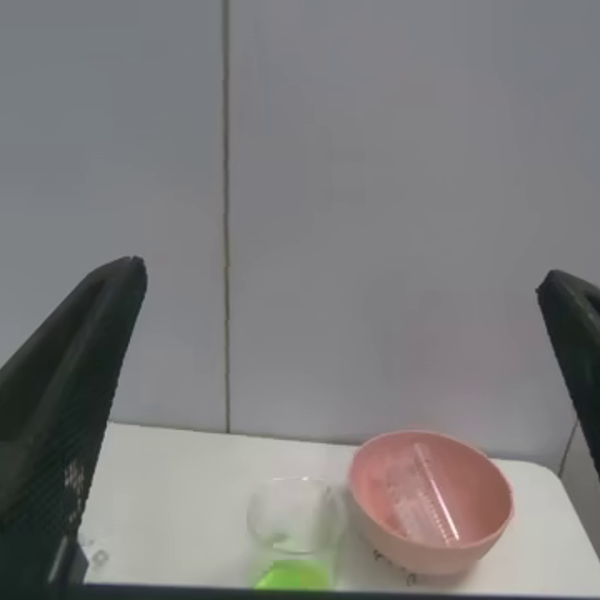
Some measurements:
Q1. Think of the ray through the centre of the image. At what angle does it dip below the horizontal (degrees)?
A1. 25

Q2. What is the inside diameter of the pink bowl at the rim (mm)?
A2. 141

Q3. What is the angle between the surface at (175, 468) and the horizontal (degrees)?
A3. 0

